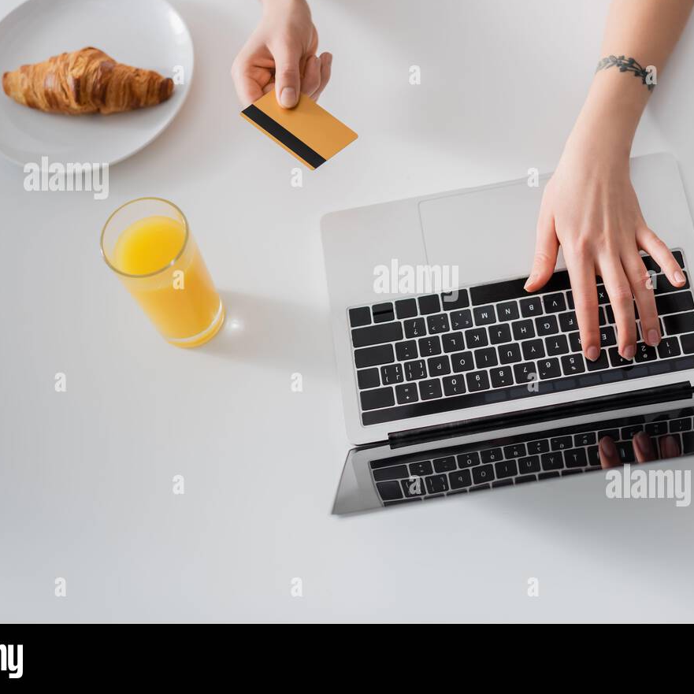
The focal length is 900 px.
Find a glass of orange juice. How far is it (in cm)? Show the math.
Position in the image: (163, 270)
Edge pixels: (124, 203), (206, 341)
Size in pixels = √((206 − 124)² + (341 − 203)²) = 161 px
Real size ≈ 12.7 cm
Depth = focal length × real size / size in pixels = 900 × 12.7 / 161 = 71.0 cm
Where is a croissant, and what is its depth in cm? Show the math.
Position in the image: (85, 84)
Edge pixels: (3, 83), (173, 87)
Size in pixels = √((173 − 3)² + (87 − 83)²) = 170 px
Real size ≈ 15.0 cm
Depth = focal length × real size / size in pixels = 900 × 15.0 / 170 = 79.4 cm
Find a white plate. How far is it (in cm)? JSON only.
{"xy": [68, 31], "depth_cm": 85.4}
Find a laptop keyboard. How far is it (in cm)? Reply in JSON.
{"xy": [505, 345], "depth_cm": 71.6}
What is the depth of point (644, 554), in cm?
69.1
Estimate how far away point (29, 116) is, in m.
0.821
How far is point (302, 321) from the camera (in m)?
0.761
